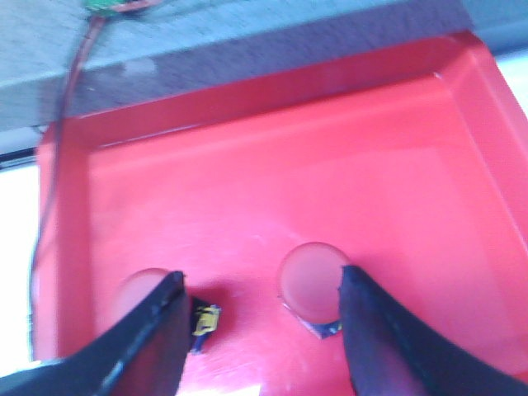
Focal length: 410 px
From the end effector fingertips to the red plastic tray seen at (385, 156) it is 20.9 centimeters.
